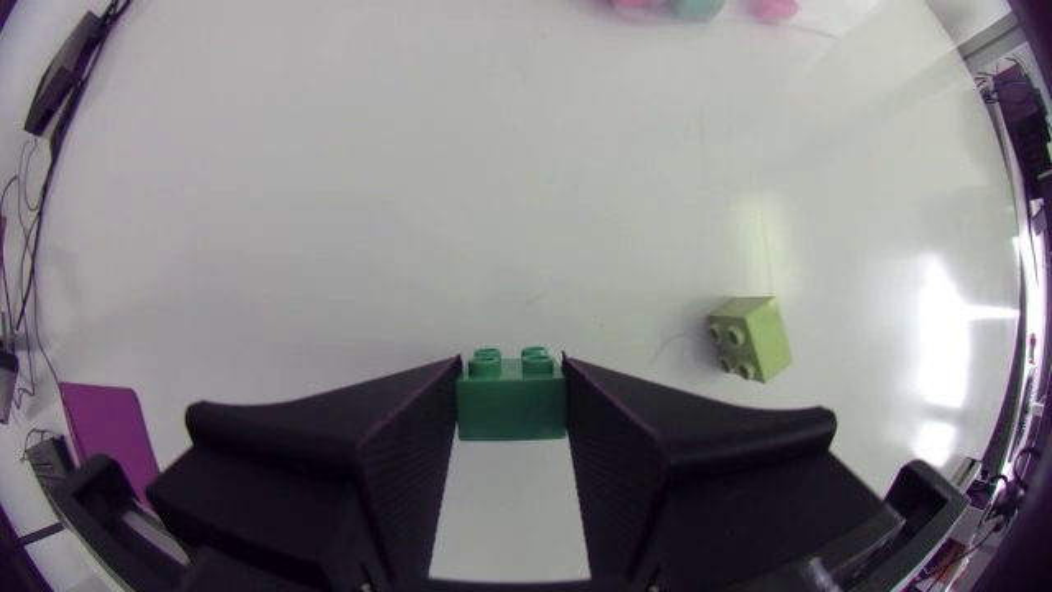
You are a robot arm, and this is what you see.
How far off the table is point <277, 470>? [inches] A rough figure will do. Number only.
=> 5
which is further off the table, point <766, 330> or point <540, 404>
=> point <540, 404>
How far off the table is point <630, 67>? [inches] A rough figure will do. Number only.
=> 0
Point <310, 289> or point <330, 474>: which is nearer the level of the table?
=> point <310, 289>
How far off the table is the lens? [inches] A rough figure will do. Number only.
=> 6
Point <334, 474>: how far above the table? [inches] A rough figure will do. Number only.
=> 5
